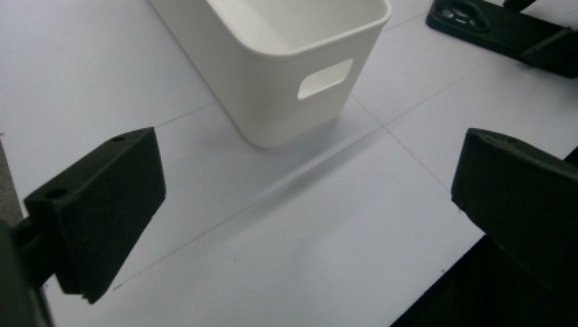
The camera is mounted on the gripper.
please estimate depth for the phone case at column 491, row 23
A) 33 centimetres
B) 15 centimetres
A
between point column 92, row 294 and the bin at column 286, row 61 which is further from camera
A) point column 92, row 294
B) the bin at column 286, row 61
B
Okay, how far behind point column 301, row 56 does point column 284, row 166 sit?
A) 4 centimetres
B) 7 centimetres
B
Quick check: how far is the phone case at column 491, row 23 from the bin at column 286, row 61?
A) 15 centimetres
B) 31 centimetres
B
